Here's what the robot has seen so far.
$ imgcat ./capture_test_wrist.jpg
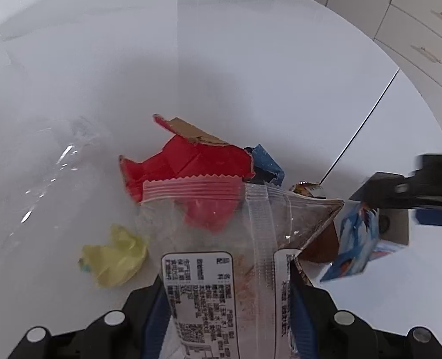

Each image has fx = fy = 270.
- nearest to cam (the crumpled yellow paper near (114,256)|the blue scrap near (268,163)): the crumpled yellow paper
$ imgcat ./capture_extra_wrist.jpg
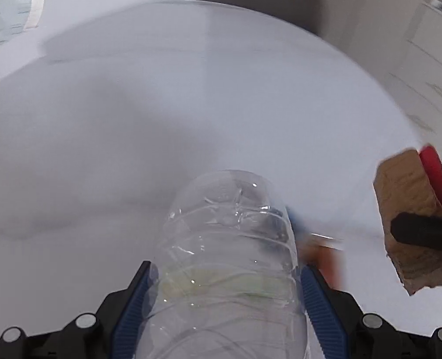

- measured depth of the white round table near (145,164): 29.9cm
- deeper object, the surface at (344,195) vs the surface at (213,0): the surface at (213,0)
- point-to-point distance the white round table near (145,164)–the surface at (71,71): 29.4cm
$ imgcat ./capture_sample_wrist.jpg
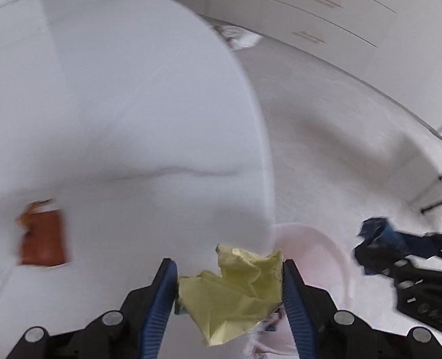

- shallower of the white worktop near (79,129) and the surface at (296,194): the white worktop near (79,129)
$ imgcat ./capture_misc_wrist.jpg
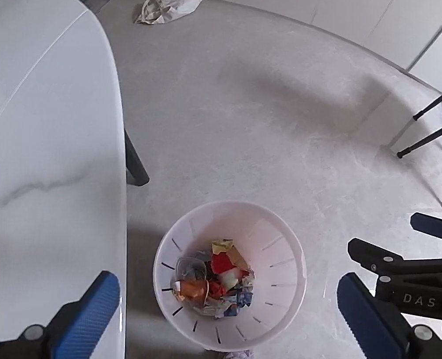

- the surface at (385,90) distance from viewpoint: 137.5cm
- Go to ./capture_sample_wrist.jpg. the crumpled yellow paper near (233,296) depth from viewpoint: 10.4cm
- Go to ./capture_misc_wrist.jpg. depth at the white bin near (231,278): 56.8cm
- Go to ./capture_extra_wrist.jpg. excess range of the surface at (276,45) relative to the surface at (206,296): 41.8cm
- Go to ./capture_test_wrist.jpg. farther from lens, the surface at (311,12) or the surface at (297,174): the surface at (311,12)
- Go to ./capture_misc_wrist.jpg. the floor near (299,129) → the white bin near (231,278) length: 81.4cm
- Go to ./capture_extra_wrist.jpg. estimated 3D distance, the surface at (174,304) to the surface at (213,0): 90.8cm
